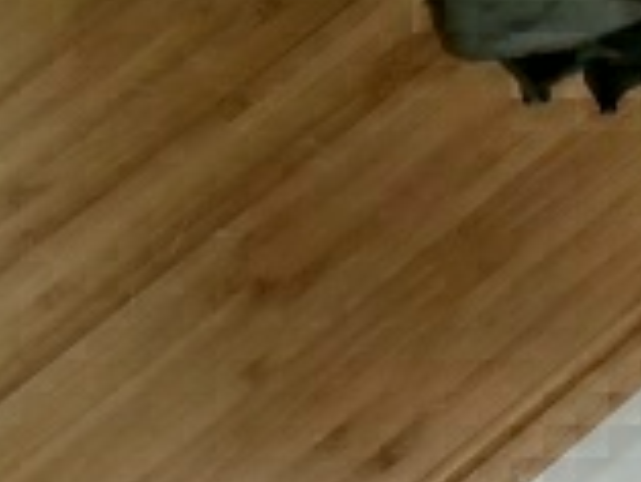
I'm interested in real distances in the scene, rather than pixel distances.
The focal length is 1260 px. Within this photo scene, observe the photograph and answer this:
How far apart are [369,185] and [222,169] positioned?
2.08 inches

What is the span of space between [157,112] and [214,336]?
0.085 m

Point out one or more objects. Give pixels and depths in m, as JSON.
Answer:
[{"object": "bamboo cutting board", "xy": [181, 328], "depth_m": 0.438}]

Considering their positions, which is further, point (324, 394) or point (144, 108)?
point (144, 108)

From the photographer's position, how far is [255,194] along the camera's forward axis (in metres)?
0.448

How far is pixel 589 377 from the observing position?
1.392ft

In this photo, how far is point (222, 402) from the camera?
430 mm

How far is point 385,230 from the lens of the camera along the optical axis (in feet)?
1.448

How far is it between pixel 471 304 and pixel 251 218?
0.083 meters

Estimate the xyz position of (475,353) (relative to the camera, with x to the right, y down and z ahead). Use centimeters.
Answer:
(5.3, 3.8, 42.9)

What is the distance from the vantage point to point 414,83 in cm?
45.5

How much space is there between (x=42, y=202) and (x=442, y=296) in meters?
0.146

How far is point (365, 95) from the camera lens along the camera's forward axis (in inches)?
17.90

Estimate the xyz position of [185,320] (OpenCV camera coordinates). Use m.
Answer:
(-0.047, 0.028, 0.438)

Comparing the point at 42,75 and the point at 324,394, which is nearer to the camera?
the point at 324,394

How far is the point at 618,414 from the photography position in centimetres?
43.7

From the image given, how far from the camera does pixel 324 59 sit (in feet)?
1.506
